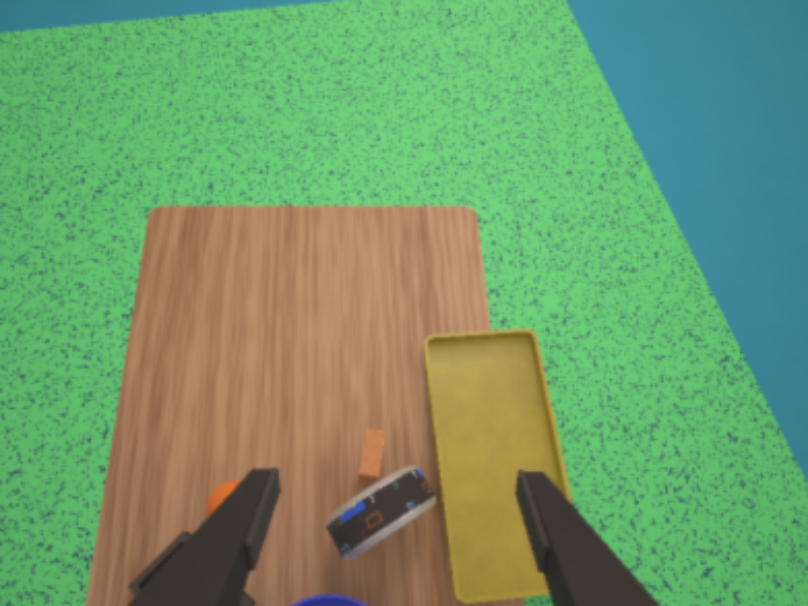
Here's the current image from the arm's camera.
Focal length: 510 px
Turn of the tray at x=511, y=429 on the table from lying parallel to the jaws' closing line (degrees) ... 84
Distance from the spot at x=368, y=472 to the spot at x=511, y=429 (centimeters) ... 15.1
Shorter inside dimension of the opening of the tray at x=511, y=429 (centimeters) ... 10.4
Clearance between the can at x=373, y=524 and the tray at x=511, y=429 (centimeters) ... 1.6
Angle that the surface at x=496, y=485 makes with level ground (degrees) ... 0
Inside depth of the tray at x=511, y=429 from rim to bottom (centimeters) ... 1.2
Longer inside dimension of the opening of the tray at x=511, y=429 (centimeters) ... 22.7
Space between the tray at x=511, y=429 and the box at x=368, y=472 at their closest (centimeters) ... 4.6
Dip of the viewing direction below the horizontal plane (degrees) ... 62
